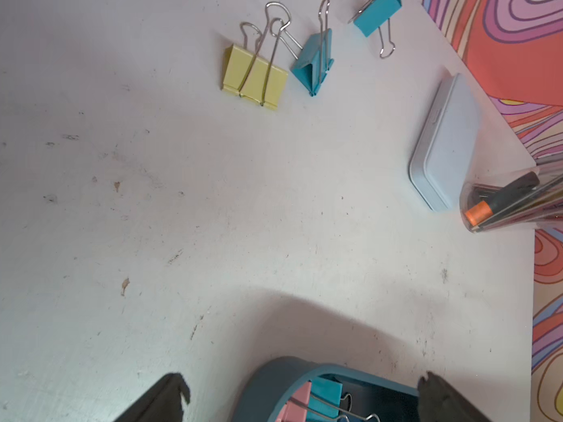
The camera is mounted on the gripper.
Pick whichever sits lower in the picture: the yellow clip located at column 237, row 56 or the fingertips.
the fingertips
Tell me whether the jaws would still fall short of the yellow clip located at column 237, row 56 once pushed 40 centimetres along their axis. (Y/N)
N
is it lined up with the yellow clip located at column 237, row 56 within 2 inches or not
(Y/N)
N
